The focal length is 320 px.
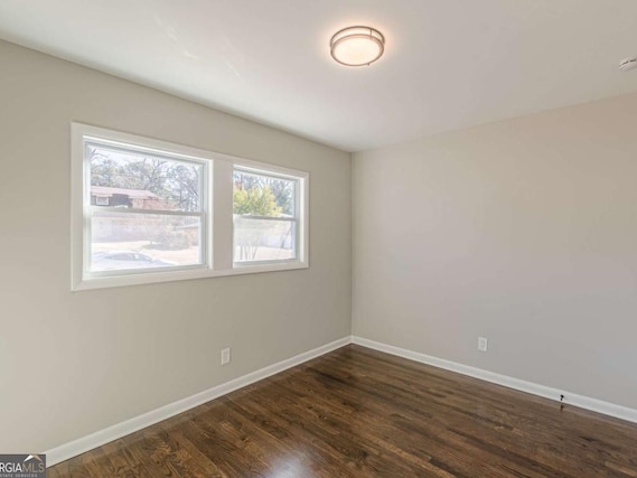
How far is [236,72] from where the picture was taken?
222 centimetres

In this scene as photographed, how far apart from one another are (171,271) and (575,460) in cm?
313

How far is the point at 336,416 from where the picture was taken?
8.28 feet

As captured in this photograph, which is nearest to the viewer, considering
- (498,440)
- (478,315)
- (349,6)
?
(349,6)

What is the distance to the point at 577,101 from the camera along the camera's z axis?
256 centimetres

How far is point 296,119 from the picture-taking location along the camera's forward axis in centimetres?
308

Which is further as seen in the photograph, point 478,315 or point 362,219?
point 362,219

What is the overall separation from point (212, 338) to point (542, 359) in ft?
9.75

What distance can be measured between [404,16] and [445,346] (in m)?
3.10

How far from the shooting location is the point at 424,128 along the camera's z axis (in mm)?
3294

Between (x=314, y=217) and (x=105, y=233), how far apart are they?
207cm

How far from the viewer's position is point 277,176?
11.4 ft

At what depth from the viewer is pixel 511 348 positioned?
299 centimetres

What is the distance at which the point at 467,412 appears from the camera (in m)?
2.56

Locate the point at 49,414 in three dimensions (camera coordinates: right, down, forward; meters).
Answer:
(-1.67, 1.09, 2.07)

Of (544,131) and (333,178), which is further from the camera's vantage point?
(333,178)

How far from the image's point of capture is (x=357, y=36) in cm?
174

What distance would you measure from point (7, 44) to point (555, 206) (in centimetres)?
407

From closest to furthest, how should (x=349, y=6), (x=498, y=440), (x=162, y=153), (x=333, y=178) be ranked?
(x=349, y=6) → (x=498, y=440) → (x=162, y=153) → (x=333, y=178)

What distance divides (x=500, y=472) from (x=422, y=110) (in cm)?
273

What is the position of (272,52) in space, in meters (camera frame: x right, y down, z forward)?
(-0.27, -1.14, 1.96)

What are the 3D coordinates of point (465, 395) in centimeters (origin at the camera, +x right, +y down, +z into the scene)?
(133, 142, 283)
